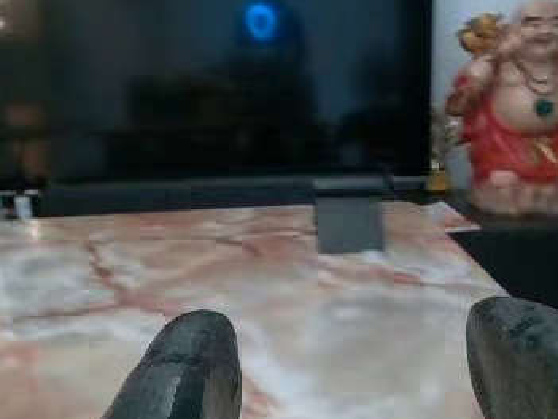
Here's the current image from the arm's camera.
Q1. What distance is pixel (385, 345) from the camera at?
A1. 1.4 feet

Q2. Where along the depth axis is pixel (294, 270), counting from the camera?
A2. 1.9 feet

Q3. Say the depth of pixel (361, 256).
A3. 2.0 feet

